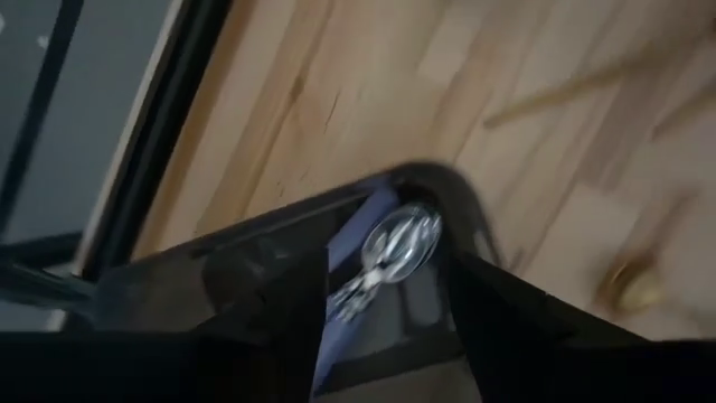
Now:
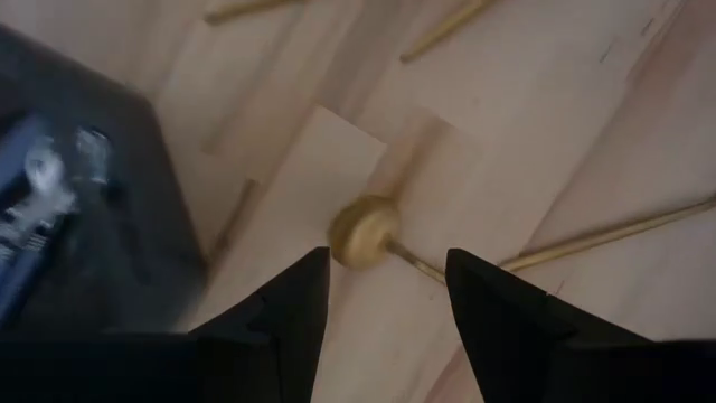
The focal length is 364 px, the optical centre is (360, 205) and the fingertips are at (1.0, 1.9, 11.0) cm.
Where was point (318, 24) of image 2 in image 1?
[577, 117]
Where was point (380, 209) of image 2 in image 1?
[648, 271]
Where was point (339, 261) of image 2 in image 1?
[613, 309]
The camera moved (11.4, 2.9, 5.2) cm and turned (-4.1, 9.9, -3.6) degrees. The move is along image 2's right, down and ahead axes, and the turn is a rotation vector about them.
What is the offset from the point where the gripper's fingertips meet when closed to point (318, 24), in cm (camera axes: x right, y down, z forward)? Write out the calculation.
Match in image 1: (577, 117)
Lens distortion: small
Without the rotation = (577, 117) rotated by (4.1, -9.9, 3.6) degrees = (507, 109)
Disparity in x = 507 - 318 = 189 px
Pixels from centre = 507 - 360 = 147 px
Depth = (focal length * move right - pixels from centre * move ahead) / disparity = (364 * 11.4 - 147 * 5.2) / 189 = (4149.6 - 764.4) / 189 = 3385.2 / 189 = 17.9 cm
Right of the camera = (x - centre x) * depth / focal length = (318 - 360) * 17.9 / 364 = -2.1 cm
Down from the camera = (y - centre y) * depth / focal length = (24 - 205) * 17.9 / 364 = -8.9 cm
From the fingertips = (right, down, depth) - fingertips = (-2.1, -8.9, 17.9) - (1.0, 1.9, 11.0) = (-3.1, -10.8, 6.9) cm
Is that point where the fingertips would close? no
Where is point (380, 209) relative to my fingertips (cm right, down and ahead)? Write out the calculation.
Match in image 1: (648, 271)
Lens distortion: small
Without the rotation = (648, 271) rotated by (4.1, -9.9, 3.6) degrees = (552, 253)
Disparity in x = 552 - 380 = 172 px
Pixels from centre = 552 - 360 = 192 px
Depth = (focal length * move right - pixels from centre * move ahead) / disparity = (364 * 11.4 - 192 * 5.2) / 172 = (4149.6 - 998.4) / 172 = 3151.2 / 172 = 18.3 cm
Right of the camera = (x - centre x) * depth / focal length = (380 - 360) * 18.3 / 364 = 1.0 cm
Down from the camera = (y - centre y) * depth / focal length = (209 - 205) * 18.3 / 364 = 0.2 cm
From the fingertips = (right, down, depth) - fingertips = (1.0, 0.2, 18.3) - (1.0, 1.9, 11.0) = (0.0, -1.7, 7.3) cm
Is that point where the fingertips would close? no
